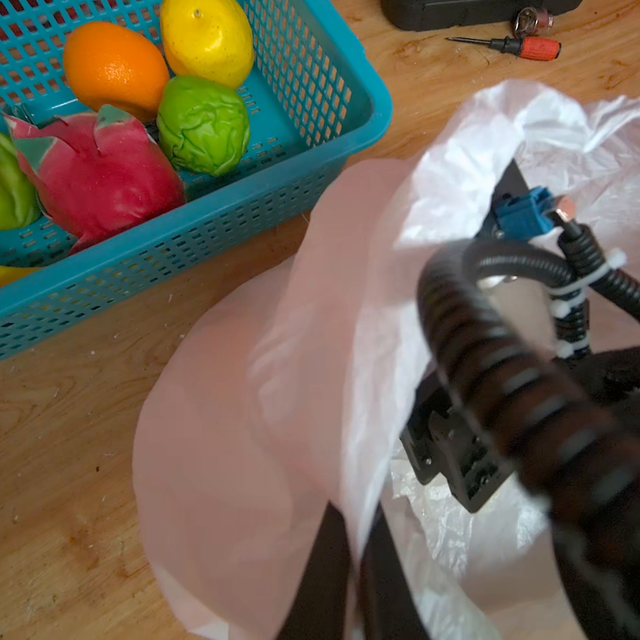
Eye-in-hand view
**If a box is put right beside the dragon fruit at pixel <106, 180> on its left-hand side in the picture, is it horizontally closer to the yellow round fruit at pixel <208, 38> than the dragon fruit at pixel <106, 180> is?**
No

**If motion from the yellow round fruit at pixel <208, 38>'s position to the dragon fruit at pixel <106, 180>'s position continued one more equal step, would it end up to the right or left of the dragon fruit at pixel <106, 180>?**
Left

